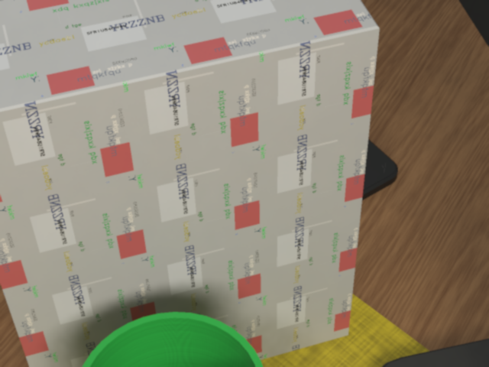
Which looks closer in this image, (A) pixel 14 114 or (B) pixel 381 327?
(A) pixel 14 114

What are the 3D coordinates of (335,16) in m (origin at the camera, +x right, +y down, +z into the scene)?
(0.035, -0.064, 0.369)

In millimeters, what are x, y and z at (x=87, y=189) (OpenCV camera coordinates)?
(-62, 2, 378)

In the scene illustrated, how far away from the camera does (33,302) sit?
16.40 inches

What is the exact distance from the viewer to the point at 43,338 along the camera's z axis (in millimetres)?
437

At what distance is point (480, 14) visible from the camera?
456mm

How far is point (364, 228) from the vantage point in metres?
0.57

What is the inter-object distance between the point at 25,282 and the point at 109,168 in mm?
70

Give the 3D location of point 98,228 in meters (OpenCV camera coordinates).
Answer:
(-0.060, 0.019, 0.396)

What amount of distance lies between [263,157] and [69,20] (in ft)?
0.31

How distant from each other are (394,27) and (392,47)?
0.076ft

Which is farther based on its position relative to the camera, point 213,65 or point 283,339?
point 283,339

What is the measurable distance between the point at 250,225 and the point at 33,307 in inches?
4.01

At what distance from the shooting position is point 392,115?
0.64 meters

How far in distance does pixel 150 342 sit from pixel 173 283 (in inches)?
1.25

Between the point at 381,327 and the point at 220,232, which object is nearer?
the point at 220,232

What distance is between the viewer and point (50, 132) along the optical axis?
35.1 centimetres

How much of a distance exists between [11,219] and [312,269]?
0.506 ft

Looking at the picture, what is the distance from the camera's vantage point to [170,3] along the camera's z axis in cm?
37.7

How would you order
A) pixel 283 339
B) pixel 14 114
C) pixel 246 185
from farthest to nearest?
pixel 283 339 > pixel 246 185 > pixel 14 114

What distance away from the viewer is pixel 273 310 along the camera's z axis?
47.8 cm

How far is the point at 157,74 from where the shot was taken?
1.142 feet

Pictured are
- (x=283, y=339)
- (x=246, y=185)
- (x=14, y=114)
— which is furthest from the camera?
(x=283, y=339)
